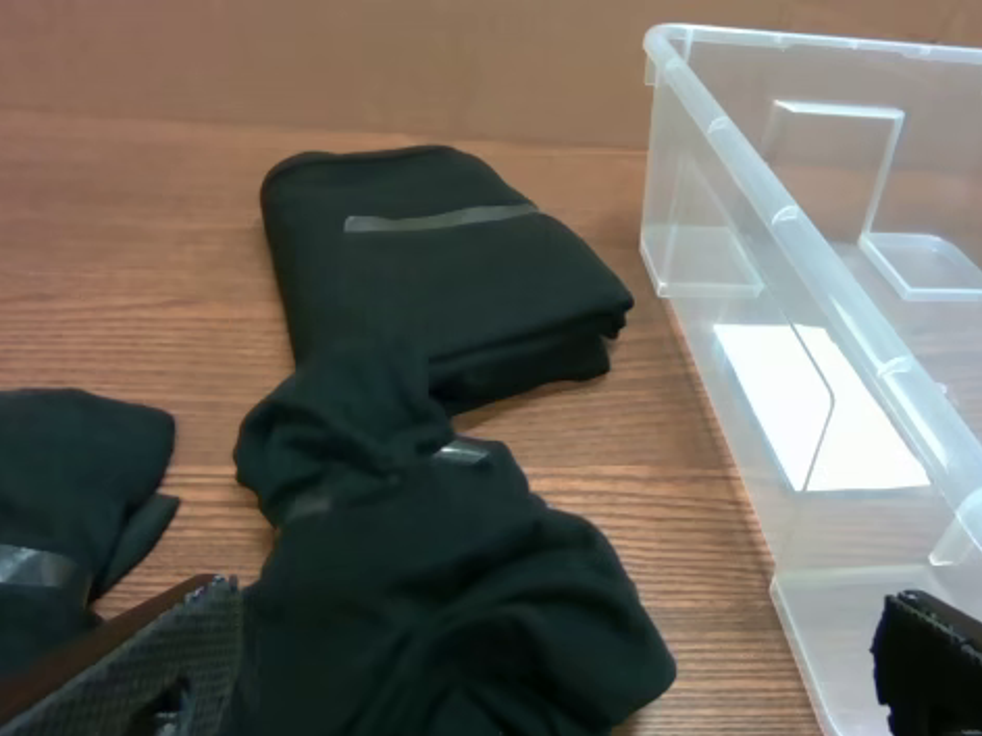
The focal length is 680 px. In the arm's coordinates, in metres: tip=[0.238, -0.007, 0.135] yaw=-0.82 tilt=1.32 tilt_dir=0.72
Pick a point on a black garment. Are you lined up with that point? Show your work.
Black garment: at (475, 281)
Spot straight below the gripper: below the picture
Gap right in the picture ≈ -0.034 m
Gap up in the picture ≈ 0.232 m
Picture right, in the arm's axes = (cos(yaw), sin(yaw)) = (cos(-0.82), sin(-0.82)) = (0.682, -0.731)
Picture up, in the arm's axes = (-sin(yaw), cos(yaw)) = (0.731, 0.682)
Move = gap right * picture right + gap up * picture up = -0.034 * (0.682, -0.731) + 0.232 * (0.731, 0.682) = (0.146, 0.183) m
Goal = tip + move = (0.238, -0.007) + (0.146, 0.183) = (0.384, 0.176) m
Distance to move = sqrt(0.146^2 + 0.183^2) = 0.234 m
Lined up (within 0.02 m)? 0.234 >= 0.02, so no
